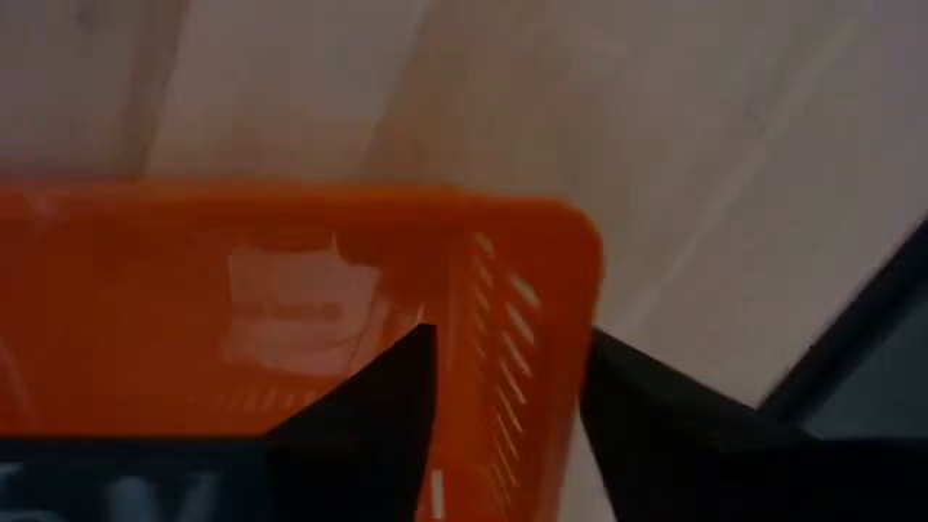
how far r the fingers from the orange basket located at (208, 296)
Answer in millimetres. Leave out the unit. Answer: 81
